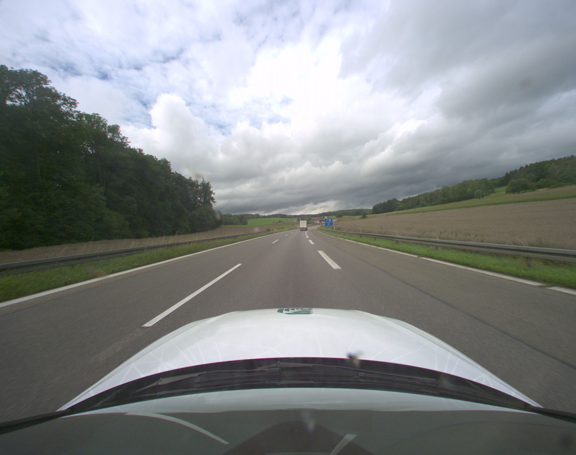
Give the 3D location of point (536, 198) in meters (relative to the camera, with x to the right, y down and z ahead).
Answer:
(79.04, -8.79, 69.78)

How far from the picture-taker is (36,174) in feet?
132

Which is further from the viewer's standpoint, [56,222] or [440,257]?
[56,222]

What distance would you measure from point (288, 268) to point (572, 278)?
725 cm

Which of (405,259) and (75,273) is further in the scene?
(405,259)

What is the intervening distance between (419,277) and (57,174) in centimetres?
6182

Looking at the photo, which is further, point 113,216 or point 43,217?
point 113,216

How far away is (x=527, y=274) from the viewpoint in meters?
5.81

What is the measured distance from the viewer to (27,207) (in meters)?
35.6

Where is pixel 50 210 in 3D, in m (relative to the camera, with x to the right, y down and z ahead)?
(-44.37, -2.94, 39.55)

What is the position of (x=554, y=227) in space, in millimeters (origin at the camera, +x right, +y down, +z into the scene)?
(23494, 134, 19305)

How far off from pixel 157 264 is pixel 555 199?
101759 mm

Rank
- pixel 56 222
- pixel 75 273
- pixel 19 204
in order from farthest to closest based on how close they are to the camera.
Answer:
pixel 56 222, pixel 19 204, pixel 75 273

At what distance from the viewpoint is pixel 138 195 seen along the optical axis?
65.4 m

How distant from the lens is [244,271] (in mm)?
7525

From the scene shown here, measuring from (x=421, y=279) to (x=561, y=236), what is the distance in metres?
16.5

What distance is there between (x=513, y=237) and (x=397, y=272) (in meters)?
15.8

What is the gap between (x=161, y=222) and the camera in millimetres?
79522

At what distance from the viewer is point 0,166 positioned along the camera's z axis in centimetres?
3671

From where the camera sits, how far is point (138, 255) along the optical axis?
9380mm

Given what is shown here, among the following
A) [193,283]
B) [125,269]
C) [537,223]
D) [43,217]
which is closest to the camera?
[193,283]

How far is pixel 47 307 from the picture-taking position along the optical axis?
4324mm

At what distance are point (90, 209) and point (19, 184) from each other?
1077 centimetres
